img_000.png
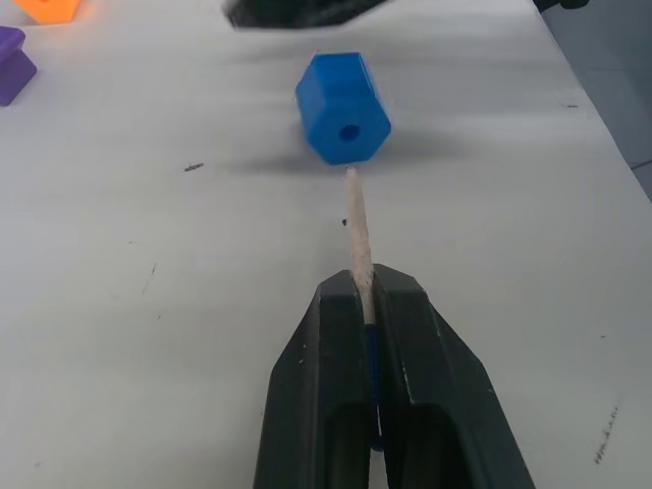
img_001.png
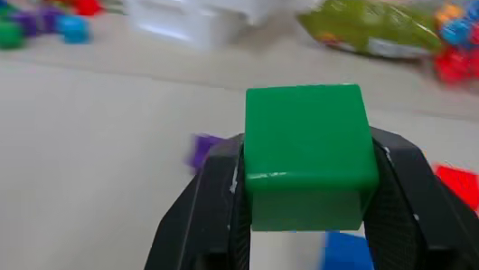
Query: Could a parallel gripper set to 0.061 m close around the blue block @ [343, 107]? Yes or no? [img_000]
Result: yes
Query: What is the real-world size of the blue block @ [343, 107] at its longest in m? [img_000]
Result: Somewhere around 0.042 m.
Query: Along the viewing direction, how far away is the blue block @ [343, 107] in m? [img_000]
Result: I'd say 0.133 m.
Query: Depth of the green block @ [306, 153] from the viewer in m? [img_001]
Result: Estimated at 0.079 m.
